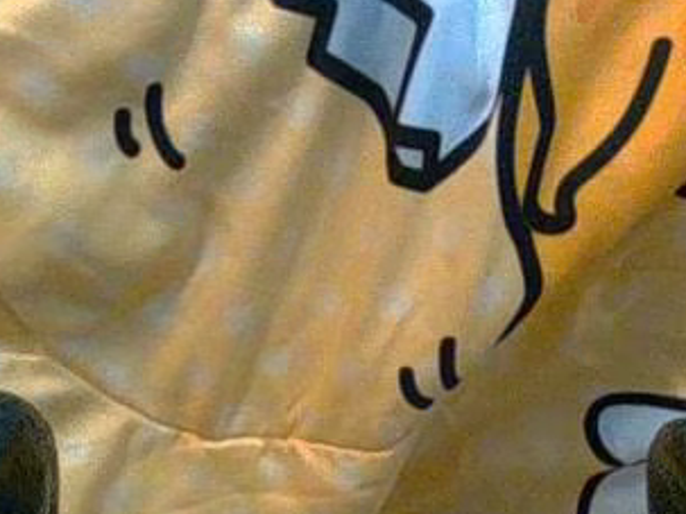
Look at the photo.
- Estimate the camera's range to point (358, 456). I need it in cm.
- 30.9 centimeters
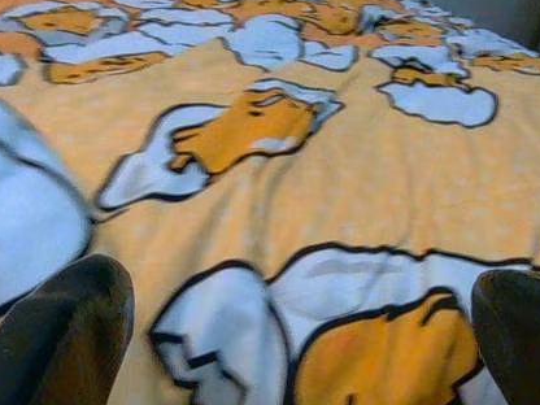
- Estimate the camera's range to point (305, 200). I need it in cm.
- 38.3 centimeters
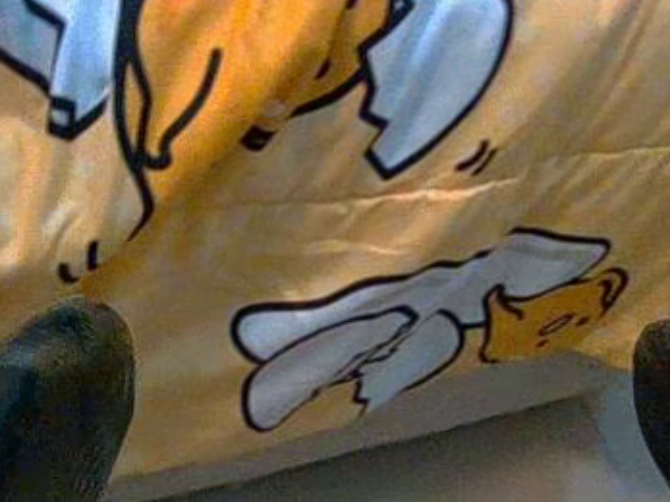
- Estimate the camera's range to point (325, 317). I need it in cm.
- 46.8 centimeters
